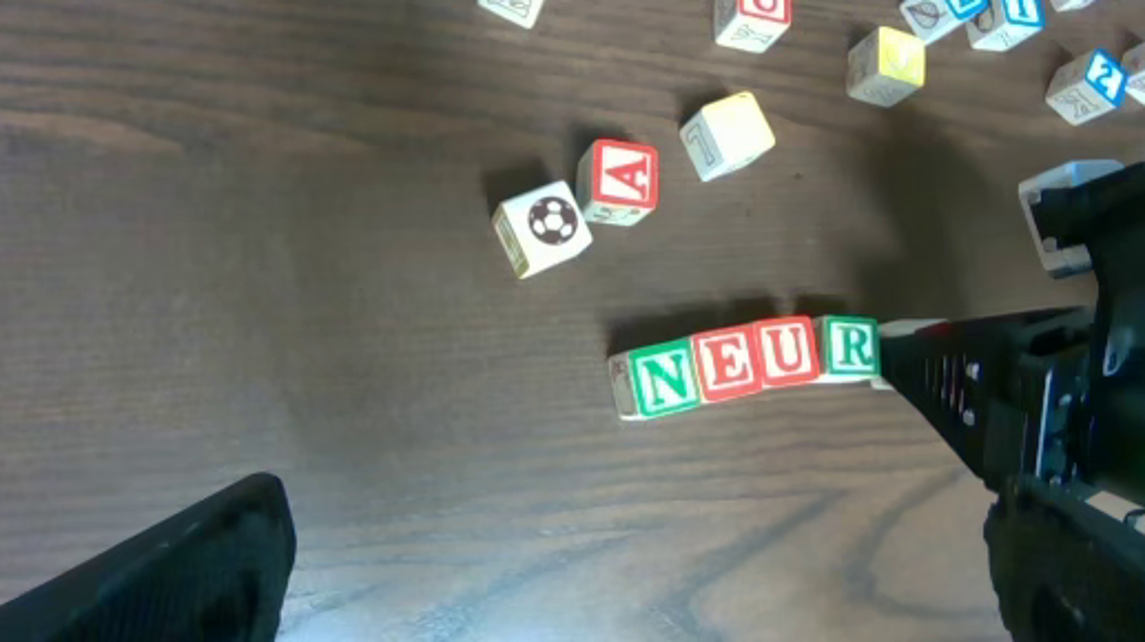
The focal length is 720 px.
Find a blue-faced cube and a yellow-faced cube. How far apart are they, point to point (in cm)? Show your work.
Blue-faced cube: at (1011, 21), depth ≈ 42.5 cm
Yellow-faced cube: at (886, 54), depth ≈ 38.6 cm
Gap in the image plane ≈ 9.4 cm
Depth gap = 42.5 − 38.6 = 3.9 cm
Distance = √(gap in the image plane² + depth gap²) = √(9.4² + 3.9²) = 10.2 cm
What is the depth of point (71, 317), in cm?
26.6
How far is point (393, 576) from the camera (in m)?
0.28
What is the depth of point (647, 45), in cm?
37.3
